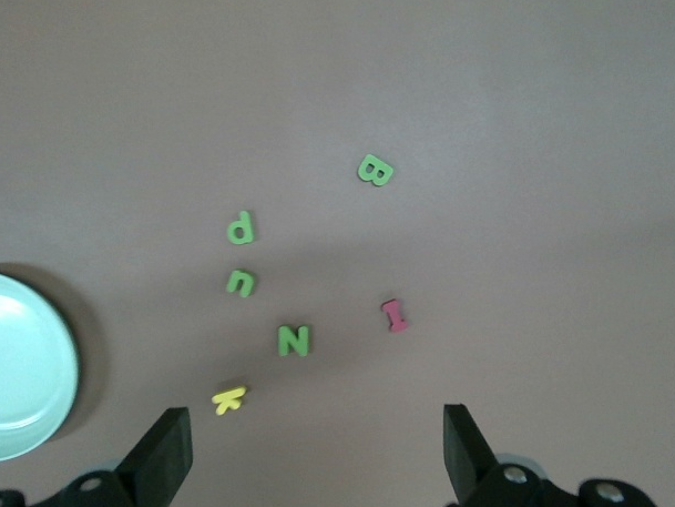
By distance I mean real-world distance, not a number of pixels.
Q1. The point at column 582, row 353 from the point at column 292, row 245, distance?
A1. 32.6 centimetres.

Q2. I want to know how far the point at column 292, row 245 is from the camera.
A2. 43.9 centimetres.

Q3. Distance of the point at column 310, row 36 from camera < 70 centimetres?
A3. Yes.

Q4. distance from camera to the point at column 359, row 497?
A4. 46.8 centimetres.

Q5. Guess how far the point at column 582, row 353 is from the lens.
A5. 44.6 centimetres.

Q6. Estimate the camera's range to the point at column 446, row 199.
A6. 43.1 centimetres.

